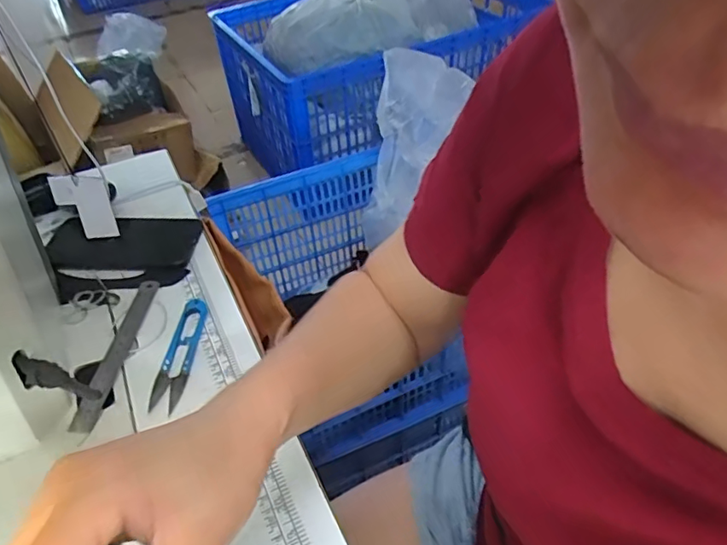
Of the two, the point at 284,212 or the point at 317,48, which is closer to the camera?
the point at 284,212

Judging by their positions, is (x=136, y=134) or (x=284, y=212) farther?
(x=136, y=134)

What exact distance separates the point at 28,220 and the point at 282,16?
1.305m

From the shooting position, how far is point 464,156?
304 mm

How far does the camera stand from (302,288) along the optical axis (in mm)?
1161

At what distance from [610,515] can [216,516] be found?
0.541ft

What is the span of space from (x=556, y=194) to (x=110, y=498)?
0.733 ft

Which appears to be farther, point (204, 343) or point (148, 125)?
point (148, 125)

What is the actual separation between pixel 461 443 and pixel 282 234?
0.611m

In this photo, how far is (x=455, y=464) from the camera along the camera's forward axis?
53.3cm

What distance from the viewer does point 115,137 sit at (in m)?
1.445

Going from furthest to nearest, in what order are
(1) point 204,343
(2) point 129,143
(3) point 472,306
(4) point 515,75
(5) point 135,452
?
(2) point 129,143 → (1) point 204,343 → (3) point 472,306 → (4) point 515,75 → (5) point 135,452

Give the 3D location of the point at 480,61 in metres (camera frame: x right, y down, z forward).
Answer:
(0.363, -0.654, 1.657)

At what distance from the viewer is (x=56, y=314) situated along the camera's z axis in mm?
491

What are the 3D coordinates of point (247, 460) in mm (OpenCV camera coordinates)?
(-50, 81, 228)

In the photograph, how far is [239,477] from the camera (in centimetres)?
22.0

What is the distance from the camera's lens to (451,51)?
1581 millimetres

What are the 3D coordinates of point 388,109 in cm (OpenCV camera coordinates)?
(4.1, -26.6, 86.8)

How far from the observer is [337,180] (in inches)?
39.57

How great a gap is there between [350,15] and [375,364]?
4.605 ft

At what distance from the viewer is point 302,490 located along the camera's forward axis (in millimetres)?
370

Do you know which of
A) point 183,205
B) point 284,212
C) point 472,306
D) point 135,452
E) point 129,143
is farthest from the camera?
point 129,143

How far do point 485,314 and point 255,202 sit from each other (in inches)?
28.97
